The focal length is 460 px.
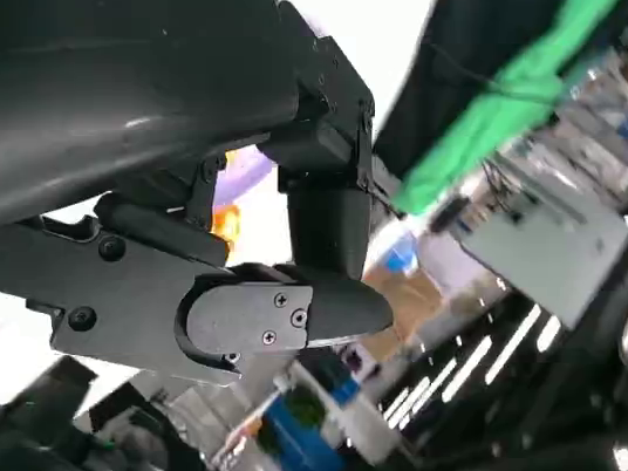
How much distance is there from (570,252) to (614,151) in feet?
14.578

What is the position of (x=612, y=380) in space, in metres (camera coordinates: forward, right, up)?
(3.332, 2.164, -1.056)

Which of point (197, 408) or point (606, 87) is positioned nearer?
point (197, 408)

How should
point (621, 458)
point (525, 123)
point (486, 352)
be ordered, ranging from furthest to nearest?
1. point (486, 352)
2. point (621, 458)
3. point (525, 123)

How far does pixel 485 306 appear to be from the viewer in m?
5.938

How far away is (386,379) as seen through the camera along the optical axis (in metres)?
5.537

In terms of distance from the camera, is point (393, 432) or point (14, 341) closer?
point (14, 341)

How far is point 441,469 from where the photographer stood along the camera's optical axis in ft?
12.912

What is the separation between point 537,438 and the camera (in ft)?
11.122

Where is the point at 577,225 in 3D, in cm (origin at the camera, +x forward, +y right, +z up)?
(135.6, 77.0, 2.9)

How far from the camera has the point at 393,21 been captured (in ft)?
1.597

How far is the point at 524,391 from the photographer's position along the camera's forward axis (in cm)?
411.7

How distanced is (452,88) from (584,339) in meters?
3.834

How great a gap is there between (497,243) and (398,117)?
569mm

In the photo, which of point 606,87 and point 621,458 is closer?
point 621,458

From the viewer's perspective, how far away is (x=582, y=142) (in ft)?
16.260

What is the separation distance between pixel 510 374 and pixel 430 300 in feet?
12.198

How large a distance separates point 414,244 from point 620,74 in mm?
4826

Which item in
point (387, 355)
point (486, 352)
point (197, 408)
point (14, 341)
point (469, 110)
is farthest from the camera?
point (486, 352)

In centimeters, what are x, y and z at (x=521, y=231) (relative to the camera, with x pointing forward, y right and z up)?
(131.5, 58.9, 1.1)

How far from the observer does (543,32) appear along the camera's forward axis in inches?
25.38

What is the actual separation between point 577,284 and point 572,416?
269.4 cm

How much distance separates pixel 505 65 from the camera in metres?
0.686
